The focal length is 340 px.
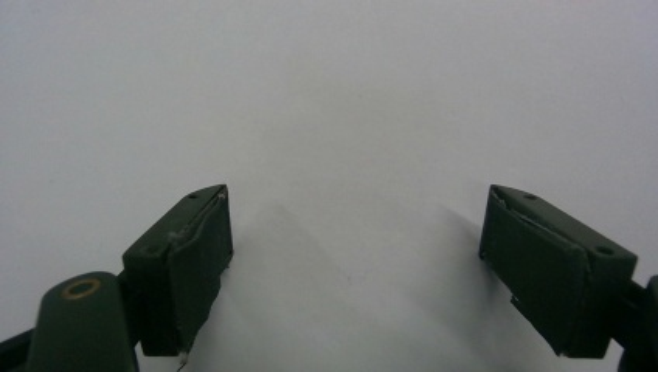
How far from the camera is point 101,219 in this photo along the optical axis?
111 mm

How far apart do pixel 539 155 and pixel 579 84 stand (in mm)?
45

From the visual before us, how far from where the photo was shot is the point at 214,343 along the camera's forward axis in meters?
0.093

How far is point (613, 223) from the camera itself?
0.366 feet

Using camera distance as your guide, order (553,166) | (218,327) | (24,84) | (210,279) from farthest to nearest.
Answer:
1. (24,84)
2. (553,166)
3. (218,327)
4. (210,279)

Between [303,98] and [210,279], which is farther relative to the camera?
[303,98]

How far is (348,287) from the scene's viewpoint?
0.101 meters

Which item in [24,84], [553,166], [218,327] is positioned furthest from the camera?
[24,84]

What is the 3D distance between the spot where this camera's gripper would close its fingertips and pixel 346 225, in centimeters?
0.7

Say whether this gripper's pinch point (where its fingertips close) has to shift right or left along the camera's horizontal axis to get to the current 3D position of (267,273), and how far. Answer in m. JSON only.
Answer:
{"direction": "left", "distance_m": 0.027}

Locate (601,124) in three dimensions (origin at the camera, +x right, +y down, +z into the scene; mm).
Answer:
(106, -24, 129)

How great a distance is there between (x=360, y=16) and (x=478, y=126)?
0.078 metres

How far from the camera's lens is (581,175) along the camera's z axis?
0.391 ft

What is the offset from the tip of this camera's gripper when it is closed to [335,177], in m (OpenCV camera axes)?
(-0.006, -0.009, 0.006)

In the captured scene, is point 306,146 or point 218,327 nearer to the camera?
point 218,327

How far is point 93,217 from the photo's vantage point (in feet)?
0.364

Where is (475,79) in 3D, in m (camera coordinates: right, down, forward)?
(0.061, -0.044, 0.140)

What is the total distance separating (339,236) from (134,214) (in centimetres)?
6.8

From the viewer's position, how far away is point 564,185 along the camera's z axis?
11.7cm

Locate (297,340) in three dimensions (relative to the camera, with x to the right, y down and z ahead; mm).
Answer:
(-9, 43, 94)

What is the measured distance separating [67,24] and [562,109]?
224mm

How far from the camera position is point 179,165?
121mm

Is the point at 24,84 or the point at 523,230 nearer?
the point at 523,230

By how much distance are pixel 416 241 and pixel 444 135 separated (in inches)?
1.72

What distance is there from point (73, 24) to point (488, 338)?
0.216m

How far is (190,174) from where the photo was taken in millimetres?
119

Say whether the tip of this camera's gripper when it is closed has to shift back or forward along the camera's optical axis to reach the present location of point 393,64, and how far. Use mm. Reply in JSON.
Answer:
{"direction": "forward", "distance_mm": 31}
